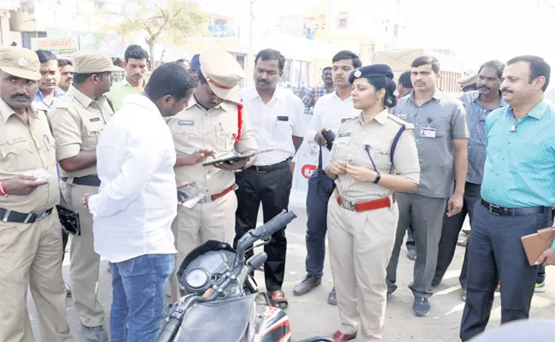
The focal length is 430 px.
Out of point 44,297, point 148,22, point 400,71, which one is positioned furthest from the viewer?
point 148,22

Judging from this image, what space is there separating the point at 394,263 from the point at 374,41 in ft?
153

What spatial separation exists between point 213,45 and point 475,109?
28834mm

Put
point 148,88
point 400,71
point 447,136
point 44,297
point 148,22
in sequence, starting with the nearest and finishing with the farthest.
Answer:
point 148,88
point 44,297
point 447,136
point 400,71
point 148,22

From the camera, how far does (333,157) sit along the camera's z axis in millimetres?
3143

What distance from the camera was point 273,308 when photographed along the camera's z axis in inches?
75.0

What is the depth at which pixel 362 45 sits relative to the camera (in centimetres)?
4606

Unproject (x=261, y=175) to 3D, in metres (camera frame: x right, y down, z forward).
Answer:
(-0.14, 0.04, 3.71)

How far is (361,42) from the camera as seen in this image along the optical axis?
4606cm

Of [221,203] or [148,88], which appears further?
[221,203]

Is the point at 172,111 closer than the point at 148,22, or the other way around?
the point at 172,111

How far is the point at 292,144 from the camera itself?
3.95m

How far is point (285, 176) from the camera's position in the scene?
3.82m

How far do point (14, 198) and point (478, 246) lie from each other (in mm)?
2993

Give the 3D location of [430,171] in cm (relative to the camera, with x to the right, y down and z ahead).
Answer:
(130, 0, 366)

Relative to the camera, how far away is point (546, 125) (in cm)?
261

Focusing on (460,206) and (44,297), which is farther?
(460,206)

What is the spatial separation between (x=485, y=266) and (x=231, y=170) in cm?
188

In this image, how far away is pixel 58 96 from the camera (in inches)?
199

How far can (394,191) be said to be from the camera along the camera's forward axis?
3094mm

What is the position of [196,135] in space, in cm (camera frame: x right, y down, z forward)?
(-58, -26, 312)

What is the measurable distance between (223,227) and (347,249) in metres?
0.93

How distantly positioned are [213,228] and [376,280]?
1216 millimetres
